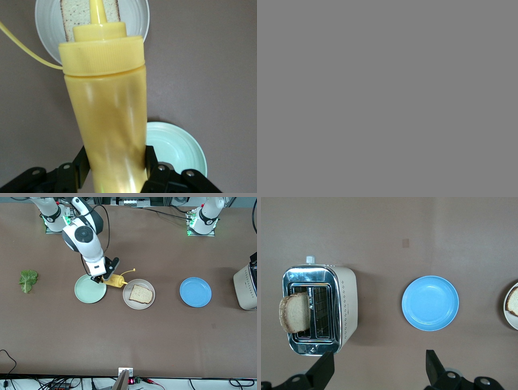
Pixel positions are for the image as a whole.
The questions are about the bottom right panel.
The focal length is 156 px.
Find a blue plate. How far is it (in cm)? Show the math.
Pixel: (429, 303)
Edges: (401, 303), (459, 303)
Size in the image = 459 - 401 = 58 px
Actual size: about 20.0 cm
Distance from the camera = focal length * actual size / size in the image = 156 * 20.0 / 58 = 53.8 cm
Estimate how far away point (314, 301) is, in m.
0.405
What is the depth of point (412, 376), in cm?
61.3
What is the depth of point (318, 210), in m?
0.538
